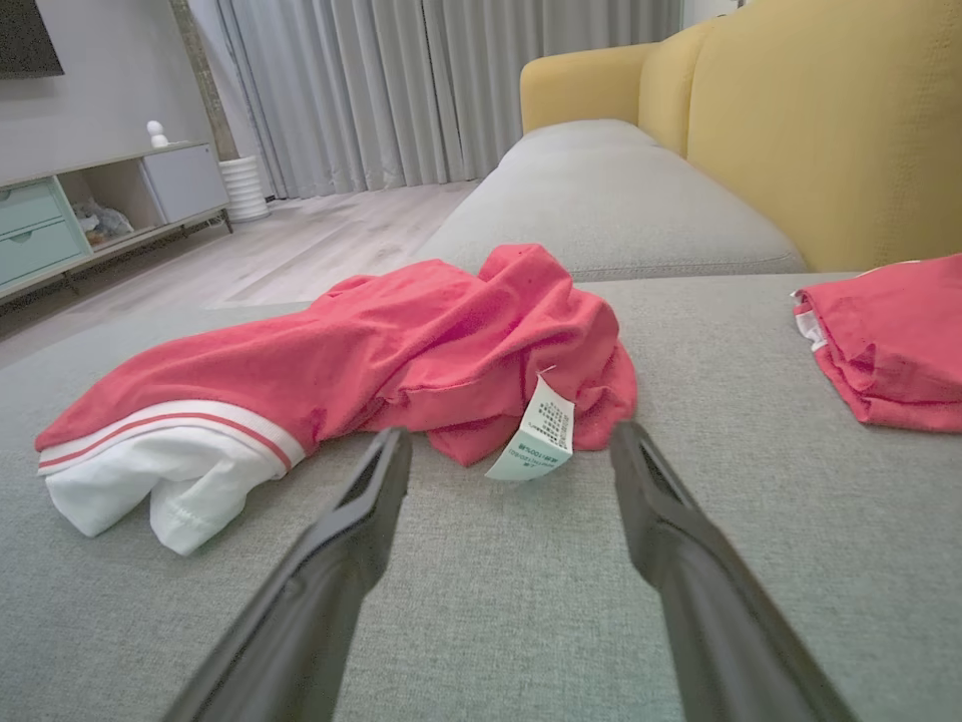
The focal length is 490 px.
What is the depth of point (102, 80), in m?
2.441
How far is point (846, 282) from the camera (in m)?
0.308
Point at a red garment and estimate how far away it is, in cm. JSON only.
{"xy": [416, 352], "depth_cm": 24.6}
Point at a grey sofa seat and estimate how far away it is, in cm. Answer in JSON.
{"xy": [669, 234], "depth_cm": 65.5}
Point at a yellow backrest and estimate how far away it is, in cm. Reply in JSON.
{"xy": [919, 126], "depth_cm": 47.7}
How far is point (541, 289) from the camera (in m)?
0.271
